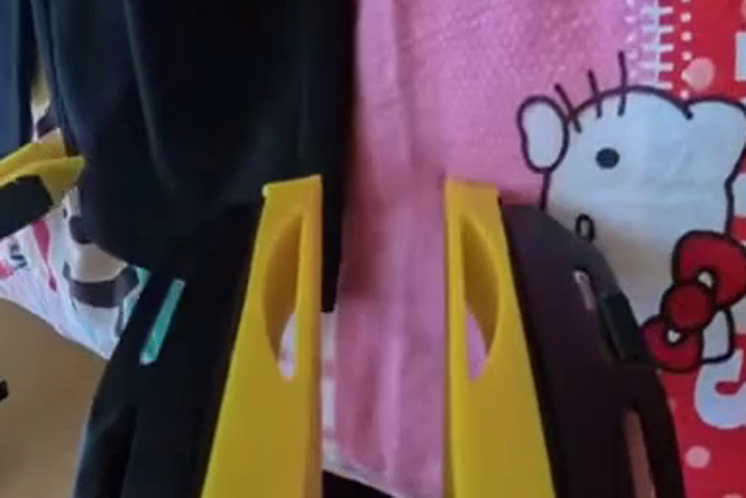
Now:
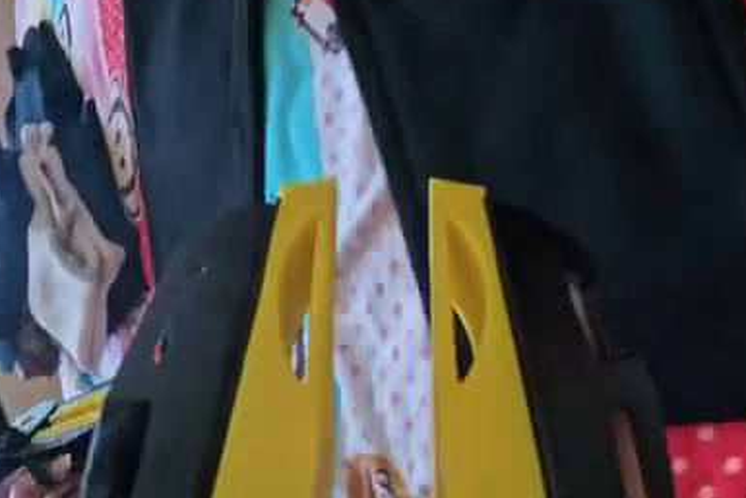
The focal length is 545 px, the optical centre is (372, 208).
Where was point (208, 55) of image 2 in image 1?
out of view
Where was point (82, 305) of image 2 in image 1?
out of view
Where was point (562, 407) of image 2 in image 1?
on the gripper
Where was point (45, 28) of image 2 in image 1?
out of view
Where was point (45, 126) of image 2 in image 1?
out of view
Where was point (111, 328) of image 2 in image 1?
out of view
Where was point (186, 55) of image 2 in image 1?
out of view
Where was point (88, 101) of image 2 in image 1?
out of view
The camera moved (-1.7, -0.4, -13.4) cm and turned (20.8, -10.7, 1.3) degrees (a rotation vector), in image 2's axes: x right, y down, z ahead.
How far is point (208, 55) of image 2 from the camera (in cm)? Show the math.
In image 1: out of view, so can't triangulate
Depth by eye ≈ 42.2 cm
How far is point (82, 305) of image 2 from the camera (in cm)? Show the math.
In image 1: out of view, so can't triangulate
Depth by eye ≈ 56.4 cm
